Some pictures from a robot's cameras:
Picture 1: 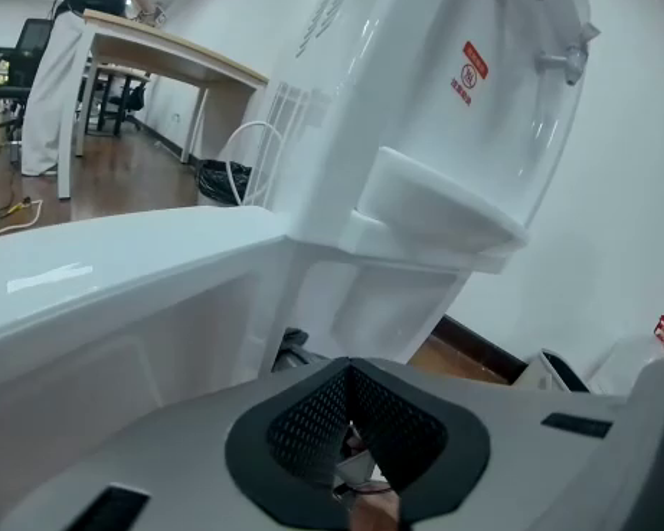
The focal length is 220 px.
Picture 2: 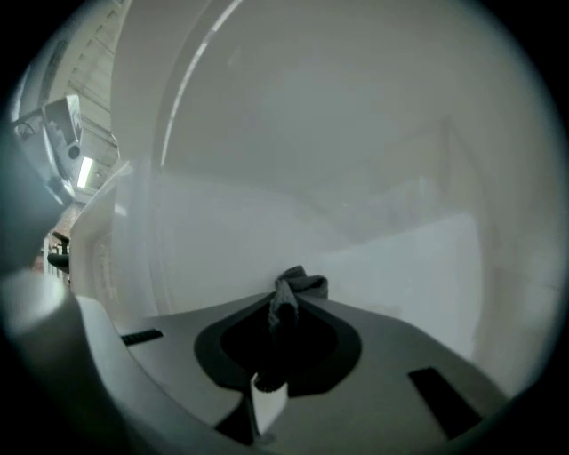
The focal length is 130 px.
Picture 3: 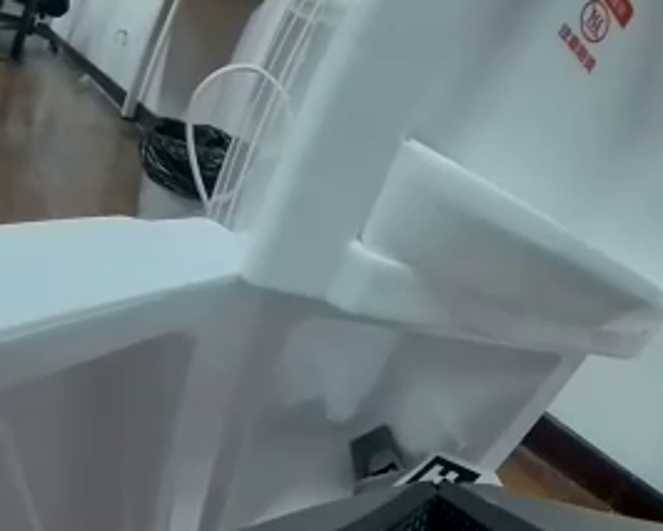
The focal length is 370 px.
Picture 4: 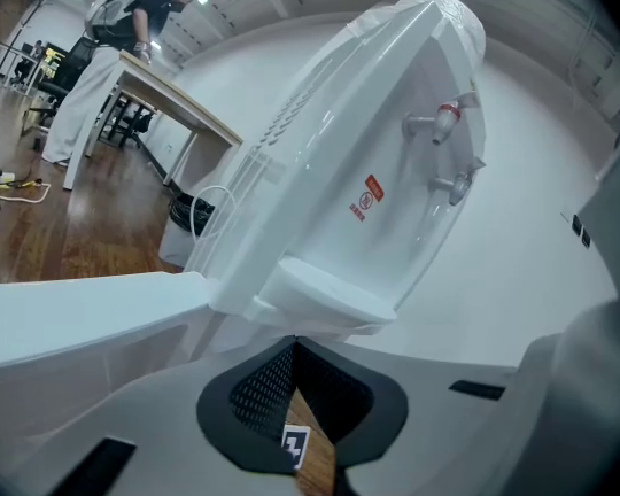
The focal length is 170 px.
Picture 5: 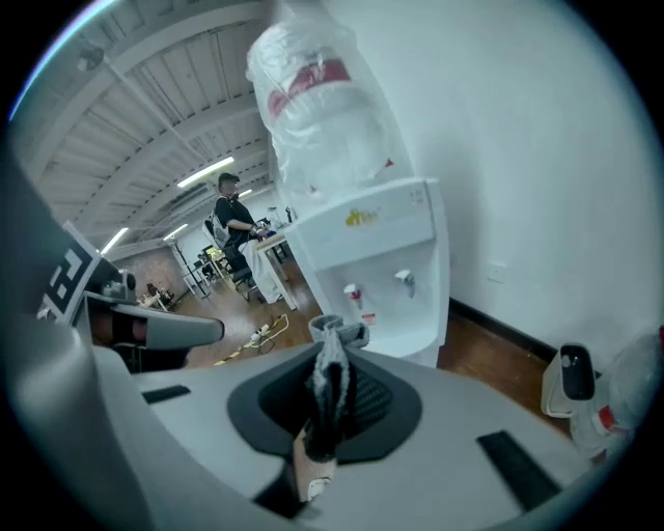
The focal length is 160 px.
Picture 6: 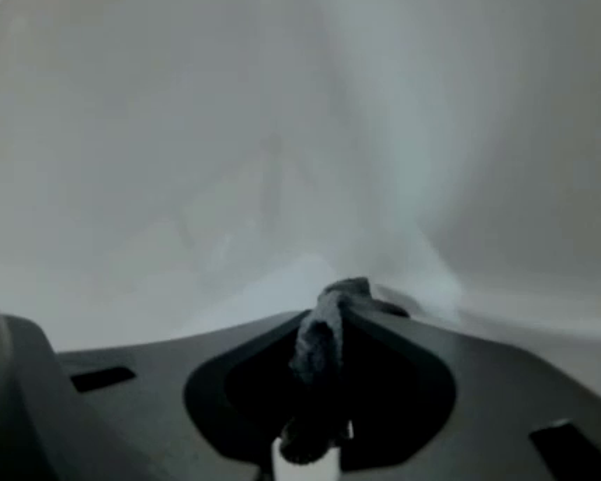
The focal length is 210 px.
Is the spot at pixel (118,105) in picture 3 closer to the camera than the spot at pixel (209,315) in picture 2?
Nope

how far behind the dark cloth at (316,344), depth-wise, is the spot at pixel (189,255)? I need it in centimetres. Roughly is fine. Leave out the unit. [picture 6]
5

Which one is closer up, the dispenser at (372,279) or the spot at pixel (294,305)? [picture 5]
dispenser at (372,279)

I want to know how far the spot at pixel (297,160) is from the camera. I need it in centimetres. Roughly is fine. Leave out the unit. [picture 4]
10

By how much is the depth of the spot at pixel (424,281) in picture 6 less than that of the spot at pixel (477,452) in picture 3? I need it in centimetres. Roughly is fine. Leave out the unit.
19

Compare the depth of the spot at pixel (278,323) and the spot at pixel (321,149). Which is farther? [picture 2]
spot at pixel (321,149)

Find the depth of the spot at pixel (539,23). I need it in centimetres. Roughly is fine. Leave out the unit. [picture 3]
12

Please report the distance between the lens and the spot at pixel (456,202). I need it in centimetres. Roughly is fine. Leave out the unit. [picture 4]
20

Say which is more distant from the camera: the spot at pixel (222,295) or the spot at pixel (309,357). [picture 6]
spot at pixel (222,295)

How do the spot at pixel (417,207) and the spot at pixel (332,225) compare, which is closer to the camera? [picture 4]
spot at pixel (332,225)

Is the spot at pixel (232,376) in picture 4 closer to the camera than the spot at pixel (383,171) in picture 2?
Yep

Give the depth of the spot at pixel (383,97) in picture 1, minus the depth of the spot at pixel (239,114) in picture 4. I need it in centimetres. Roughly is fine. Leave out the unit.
-113

